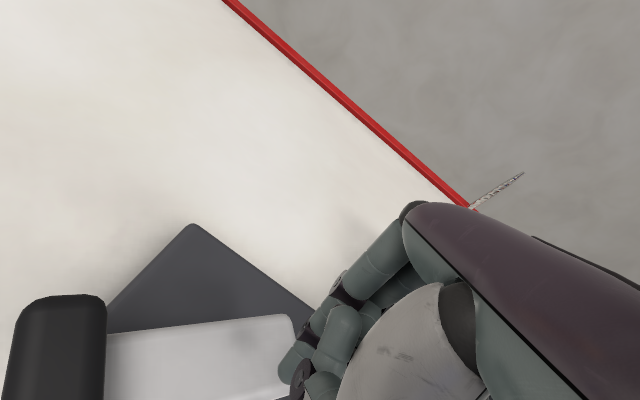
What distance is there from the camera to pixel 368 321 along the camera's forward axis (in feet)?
0.51

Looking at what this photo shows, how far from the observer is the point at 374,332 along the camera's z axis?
0.09 m

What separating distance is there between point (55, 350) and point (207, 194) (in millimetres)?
239

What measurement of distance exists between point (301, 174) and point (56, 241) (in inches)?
11.70

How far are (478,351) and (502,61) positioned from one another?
8.703 feet

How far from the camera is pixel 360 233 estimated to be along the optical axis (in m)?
0.48

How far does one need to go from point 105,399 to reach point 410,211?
0.16 metres

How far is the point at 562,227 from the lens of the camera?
2.75 metres

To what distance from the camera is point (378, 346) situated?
82mm

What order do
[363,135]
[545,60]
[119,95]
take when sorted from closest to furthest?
[119,95] → [363,135] → [545,60]

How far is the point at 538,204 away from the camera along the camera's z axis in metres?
2.69

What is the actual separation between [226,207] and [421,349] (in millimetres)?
314

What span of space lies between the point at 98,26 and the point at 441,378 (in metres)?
0.52

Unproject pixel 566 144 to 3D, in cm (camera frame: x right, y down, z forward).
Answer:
(182.4, -41.1, 238.1)

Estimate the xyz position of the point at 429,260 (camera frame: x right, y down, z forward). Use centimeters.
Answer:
(3.3, 1.8, 9.6)

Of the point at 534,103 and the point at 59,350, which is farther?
the point at 534,103

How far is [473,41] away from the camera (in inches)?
86.33

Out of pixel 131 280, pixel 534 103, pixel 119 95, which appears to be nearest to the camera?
pixel 131 280

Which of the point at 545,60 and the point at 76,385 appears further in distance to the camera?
the point at 545,60

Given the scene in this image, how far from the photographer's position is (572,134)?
2.33 m

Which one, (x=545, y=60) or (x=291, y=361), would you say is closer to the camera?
(x=291, y=361)

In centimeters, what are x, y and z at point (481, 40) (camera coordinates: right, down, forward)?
(109.3, -107.9, 217.7)

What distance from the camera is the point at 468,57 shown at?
2.25m
